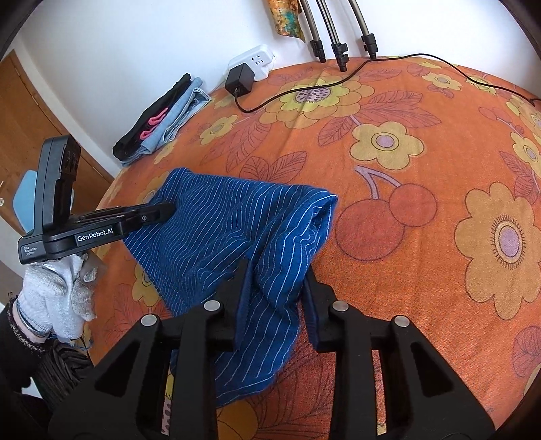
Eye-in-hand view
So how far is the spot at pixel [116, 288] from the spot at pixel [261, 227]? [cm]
About 22.0 cm
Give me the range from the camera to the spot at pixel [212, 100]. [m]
About 0.448 m
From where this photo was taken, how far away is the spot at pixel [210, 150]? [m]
About 0.278 m
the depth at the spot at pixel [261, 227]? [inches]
About 5.6 in
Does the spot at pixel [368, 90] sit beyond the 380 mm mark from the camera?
No
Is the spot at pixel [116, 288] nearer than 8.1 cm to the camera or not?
No
